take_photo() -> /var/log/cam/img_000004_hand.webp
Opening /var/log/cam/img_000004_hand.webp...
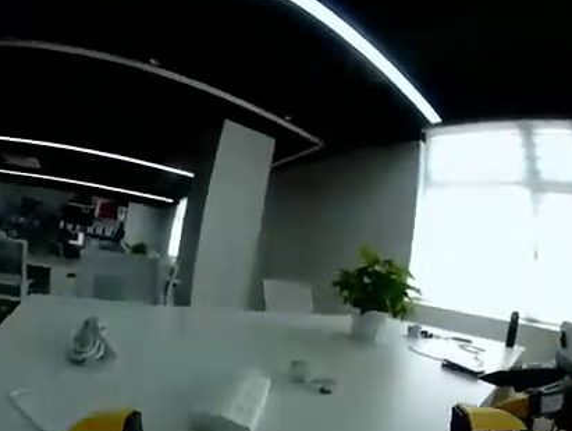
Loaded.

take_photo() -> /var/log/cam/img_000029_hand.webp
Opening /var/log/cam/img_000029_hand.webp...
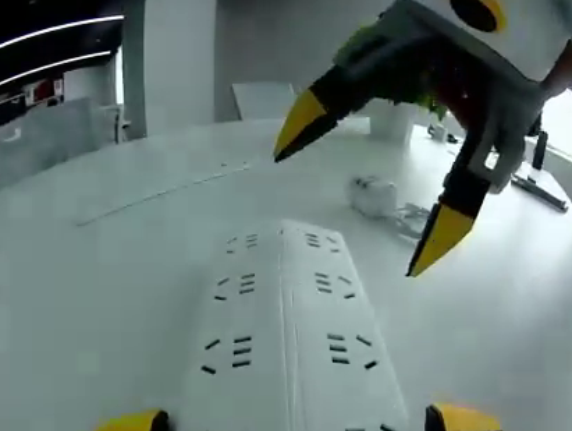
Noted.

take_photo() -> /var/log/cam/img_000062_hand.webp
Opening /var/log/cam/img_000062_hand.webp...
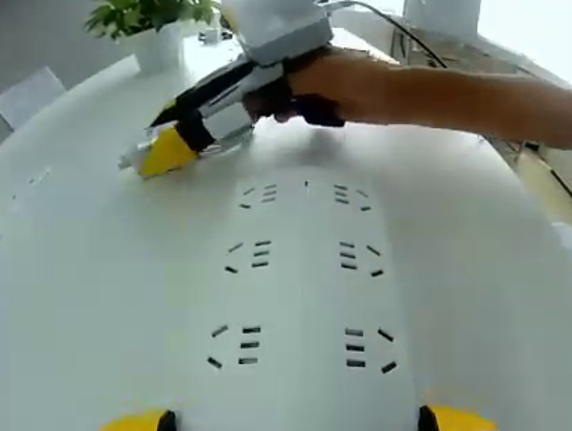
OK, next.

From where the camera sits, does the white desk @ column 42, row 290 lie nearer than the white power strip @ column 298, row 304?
No.
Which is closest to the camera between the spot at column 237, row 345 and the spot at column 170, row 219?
The spot at column 237, row 345.
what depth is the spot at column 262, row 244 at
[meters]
0.14 metres.
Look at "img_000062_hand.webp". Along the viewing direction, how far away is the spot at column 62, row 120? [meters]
0.50 metres.
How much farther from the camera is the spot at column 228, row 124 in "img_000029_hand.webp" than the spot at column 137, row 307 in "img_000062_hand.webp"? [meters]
0.82 metres.
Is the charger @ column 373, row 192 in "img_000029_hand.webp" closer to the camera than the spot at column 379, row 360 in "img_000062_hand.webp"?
No.
